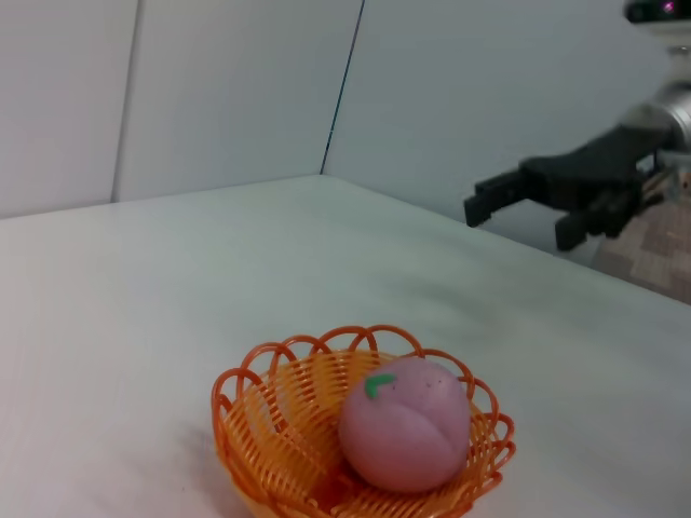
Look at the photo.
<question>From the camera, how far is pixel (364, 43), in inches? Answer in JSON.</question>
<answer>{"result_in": 34.3}</answer>
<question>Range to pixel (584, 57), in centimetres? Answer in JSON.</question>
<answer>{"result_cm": 77.1}</answer>
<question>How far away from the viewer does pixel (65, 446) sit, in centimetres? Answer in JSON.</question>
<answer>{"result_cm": 28.1}</answer>
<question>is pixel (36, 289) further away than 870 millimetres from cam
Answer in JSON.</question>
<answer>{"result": false}</answer>
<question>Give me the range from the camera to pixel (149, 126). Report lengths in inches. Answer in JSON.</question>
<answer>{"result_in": 23.6}</answer>
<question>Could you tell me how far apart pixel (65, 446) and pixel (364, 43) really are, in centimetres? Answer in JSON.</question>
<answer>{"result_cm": 71.0}</answer>
